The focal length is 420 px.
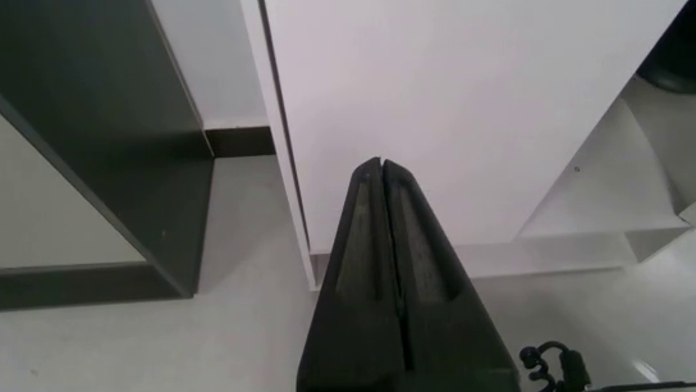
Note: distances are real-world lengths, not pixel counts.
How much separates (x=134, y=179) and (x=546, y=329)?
1.580 ft

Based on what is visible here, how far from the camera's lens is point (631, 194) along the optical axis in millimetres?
451

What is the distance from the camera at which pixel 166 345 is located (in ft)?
1.583

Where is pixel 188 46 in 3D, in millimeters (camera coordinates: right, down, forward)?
(-184, -172, 478)

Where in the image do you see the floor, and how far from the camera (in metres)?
(132, 352), 0.478 metres

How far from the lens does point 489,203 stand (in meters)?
0.355

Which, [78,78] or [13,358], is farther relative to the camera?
[13,358]

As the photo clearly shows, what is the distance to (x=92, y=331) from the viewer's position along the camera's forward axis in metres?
0.490

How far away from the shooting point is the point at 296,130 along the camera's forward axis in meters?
0.267

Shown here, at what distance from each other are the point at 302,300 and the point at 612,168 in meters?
0.391

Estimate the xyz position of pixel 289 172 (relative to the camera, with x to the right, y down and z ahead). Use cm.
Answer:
(-4.2, -1.7, 30.5)

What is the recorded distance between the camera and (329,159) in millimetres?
294

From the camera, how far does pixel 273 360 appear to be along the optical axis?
0.475 m

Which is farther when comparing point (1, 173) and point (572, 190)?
point (572, 190)

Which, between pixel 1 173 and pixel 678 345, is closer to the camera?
pixel 1 173

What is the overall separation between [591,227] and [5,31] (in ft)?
1.665

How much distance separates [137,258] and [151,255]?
0.043ft

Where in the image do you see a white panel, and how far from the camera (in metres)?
(477,83), 0.242 metres

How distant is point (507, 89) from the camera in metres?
0.247
